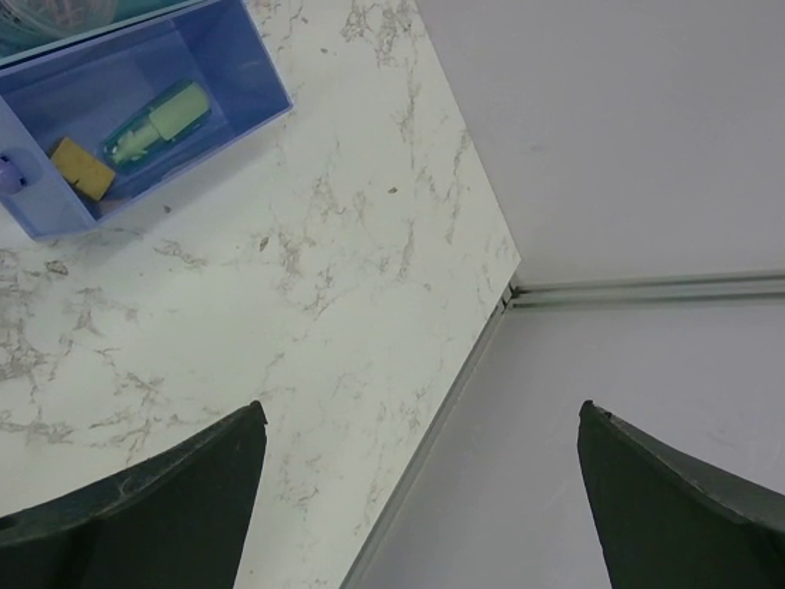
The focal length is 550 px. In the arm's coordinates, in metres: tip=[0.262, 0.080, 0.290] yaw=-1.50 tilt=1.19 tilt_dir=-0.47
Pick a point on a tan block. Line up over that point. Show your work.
Tan block: at (88, 175)
Spot straight below the gripper: (43, 392)
Gap right in the image: about 0.012 m
Gap up in the image: about 0.127 m
Image right, in the arm's axes = (cos(yaw), sin(yaw)) = (cos(-1.50), sin(-1.50)) = (0.071, -0.997)
Image up, in the arm's axes = (-sin(yaw), cos(yaw)) = (0.997, 0.071)
Move = gap right * image right + gap up * image up = 0.012 * (0.071, -0.997) + 0.127 * (0.997, 0.071) = (0.127, -0.003) m
New position = tip + move = (0.262, 0.080) + (0.127, -0.003) = (0.389, 0.077) m
Distance to move = sqrt(0.127^2 + (-0.003)^2) = 0.127 m
Lined up before moving (within 0.02 m)? 0.127 >= 0.02, so no
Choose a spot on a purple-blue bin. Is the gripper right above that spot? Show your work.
Purple-blue bin: at (76, 92)
Spot straight below the gripper: (43, 392)
Gap right in the image: about 0.010 m
Gap up in the image: about 0.181 m
Image right, in the arm's axes = (cos(yaw), sin(yaw)) = (cos(-1.50), sin(-1.50)) = (0.071, -0.997)
Image up, in the arm's axes = (-sin(yaw), cos(yaw)) = (0.997, 0.071)
Move = gap right * image right + gap up * image up = 0.010 * (0.071, -0.997) + 0.181 * (0.997, 0.071) = (0.181, 0.003) m
New position = tip + move = (0.262, 0.080) + (0.181, 0.003) = (0.443, 0.083) m
Distance to move = sqrt(0.181^2 + 0.003^2) = 0.181 m
Lined up (within 0.02 m)? 0.181 >= 0.02, so no
